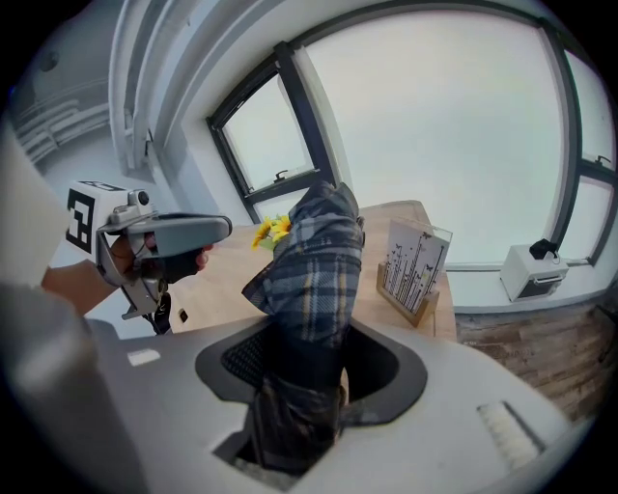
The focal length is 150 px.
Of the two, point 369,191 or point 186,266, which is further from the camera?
point 369,191

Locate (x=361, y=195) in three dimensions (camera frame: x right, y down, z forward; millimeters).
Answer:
(332, -322, 907)

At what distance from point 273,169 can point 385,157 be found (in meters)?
0.819

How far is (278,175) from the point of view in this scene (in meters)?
1.081

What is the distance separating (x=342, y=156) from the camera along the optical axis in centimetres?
81.1

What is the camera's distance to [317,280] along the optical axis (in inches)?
3.34

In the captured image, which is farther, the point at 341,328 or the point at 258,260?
the point at 258,260

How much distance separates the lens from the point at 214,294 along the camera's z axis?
1.402 feet

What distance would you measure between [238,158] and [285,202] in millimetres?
625

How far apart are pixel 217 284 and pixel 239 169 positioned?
1.138m

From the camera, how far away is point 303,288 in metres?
0.085

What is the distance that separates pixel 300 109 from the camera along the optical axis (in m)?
0.633

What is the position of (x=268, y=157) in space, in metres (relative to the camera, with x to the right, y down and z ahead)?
(-0.332, -0.677, 1.018)

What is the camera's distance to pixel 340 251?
94 mm

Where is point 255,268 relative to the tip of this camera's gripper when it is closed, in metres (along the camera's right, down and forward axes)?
(-0.186, 0.032, 0.374)

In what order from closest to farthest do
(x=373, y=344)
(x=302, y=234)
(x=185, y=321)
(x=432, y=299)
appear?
(x=373, y=344)
(x=302, y=234)
(x=432, y=299)
(x=185, y=321)

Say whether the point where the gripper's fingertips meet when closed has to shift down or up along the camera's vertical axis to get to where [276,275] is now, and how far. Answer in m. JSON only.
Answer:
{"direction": "up", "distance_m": 0.032}

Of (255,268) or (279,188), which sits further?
(279,188)

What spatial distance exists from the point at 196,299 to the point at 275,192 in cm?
94.6

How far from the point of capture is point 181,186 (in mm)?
1219

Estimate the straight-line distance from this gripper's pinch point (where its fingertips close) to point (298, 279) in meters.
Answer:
0.036

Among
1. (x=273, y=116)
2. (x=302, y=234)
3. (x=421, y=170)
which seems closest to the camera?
(x=302, y=234)

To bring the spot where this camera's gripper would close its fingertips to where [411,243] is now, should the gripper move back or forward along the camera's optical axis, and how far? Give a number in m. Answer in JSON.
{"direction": "forward", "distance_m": 0.064}

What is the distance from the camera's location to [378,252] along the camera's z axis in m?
0.344

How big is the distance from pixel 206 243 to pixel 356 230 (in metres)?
0.141

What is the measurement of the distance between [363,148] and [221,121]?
1176 millimetres

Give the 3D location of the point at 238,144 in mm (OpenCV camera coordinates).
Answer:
(-627, -867, 1039)
